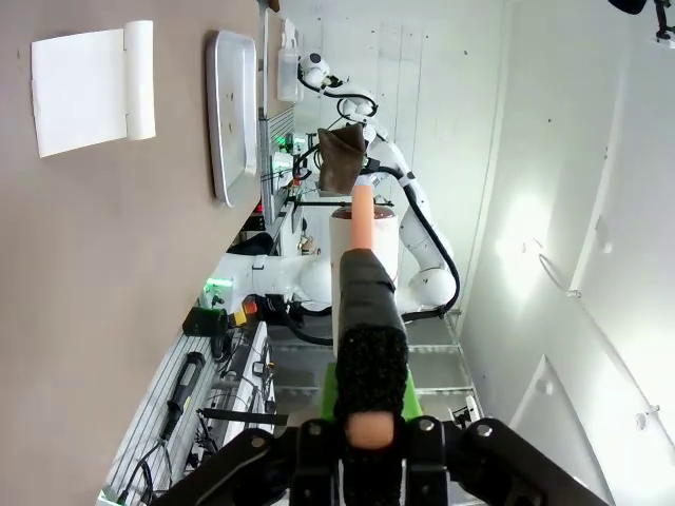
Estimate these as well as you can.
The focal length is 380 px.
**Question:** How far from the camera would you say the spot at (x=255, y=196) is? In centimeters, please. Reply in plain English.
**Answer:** Relative to the camera, the spot at (x=255, y=196) sits at a depth of 107.8 cm.

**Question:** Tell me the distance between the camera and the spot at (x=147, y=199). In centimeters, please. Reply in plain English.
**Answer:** In camera coordinates, the spot at (x=147, y=199) has a depth of 46.1 cm.

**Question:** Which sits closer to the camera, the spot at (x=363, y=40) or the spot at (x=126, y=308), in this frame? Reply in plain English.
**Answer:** Of the spot at (x=126, y=308) and the spot at (x=363, y=40), the one nearer the lens is the spot at (x=126, y=308).

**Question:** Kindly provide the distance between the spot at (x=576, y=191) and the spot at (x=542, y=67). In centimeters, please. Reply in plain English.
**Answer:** The distance separating the spot at (x=576, y=191) and the spot at (x=542, y=67) is roughly 115.4 cm.

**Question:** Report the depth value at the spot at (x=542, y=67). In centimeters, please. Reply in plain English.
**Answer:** The spot at (x=542, y=67) sits 255.3 cm from the camera.

